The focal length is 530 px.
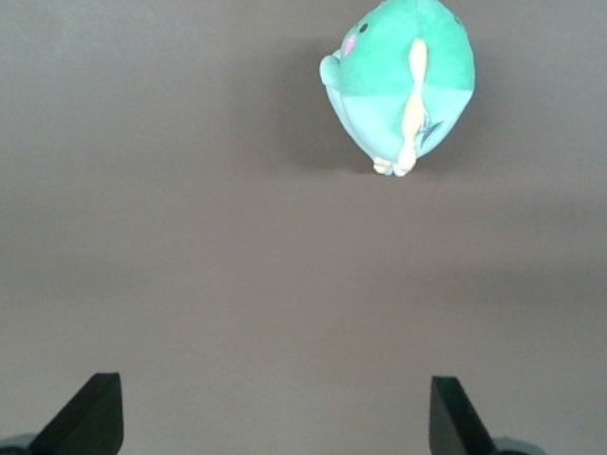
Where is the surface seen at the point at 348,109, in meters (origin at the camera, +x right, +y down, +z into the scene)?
(0.035, -0.093, 0.408)

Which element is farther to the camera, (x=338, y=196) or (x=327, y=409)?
(x=327, y=409)

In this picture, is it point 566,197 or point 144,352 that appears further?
point 144,352

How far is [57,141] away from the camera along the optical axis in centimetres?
57.0

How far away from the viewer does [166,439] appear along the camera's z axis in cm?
66.4

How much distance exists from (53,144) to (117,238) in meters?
0.123

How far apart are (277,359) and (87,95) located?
362 millimetres

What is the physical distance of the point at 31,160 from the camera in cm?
57.7

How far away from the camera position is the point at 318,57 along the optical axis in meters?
0.531

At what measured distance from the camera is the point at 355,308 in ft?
1.980

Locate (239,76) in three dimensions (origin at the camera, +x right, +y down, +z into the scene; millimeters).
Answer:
(-66, -157, 540)

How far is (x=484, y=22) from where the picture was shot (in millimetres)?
512

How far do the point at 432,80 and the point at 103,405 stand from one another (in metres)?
0.301

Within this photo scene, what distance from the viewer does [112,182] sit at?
57.9cm

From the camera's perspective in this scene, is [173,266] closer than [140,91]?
No

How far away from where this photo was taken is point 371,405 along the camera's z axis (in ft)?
2.086

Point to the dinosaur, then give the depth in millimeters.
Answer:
(406,76), 359 millimeters

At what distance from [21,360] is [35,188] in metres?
0.217
